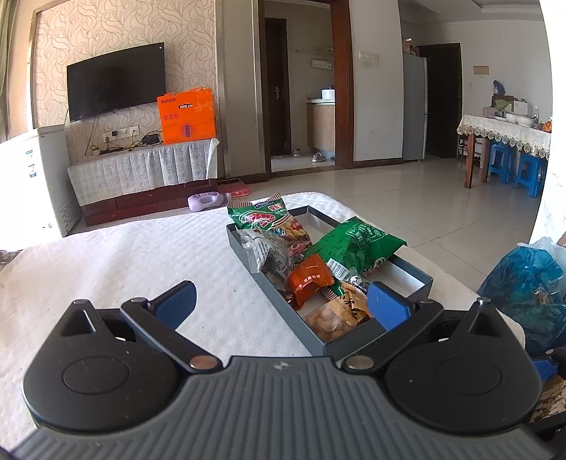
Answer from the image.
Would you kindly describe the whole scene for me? This is a home interior with a pale tiled floor and a table covered in white cloth in the foreground. An open container of colourful packets rests on the table, and a black gripper reaches in from the bottom of the view. Behind it are a patterned wall, a doorway and another table with blue stools.
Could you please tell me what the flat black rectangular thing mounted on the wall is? A television.
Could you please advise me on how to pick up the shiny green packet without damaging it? Pinch an edge gently; avoid squeezing.
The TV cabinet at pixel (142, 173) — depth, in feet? 5.8 ft.
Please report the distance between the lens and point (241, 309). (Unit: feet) 1.1 ft.
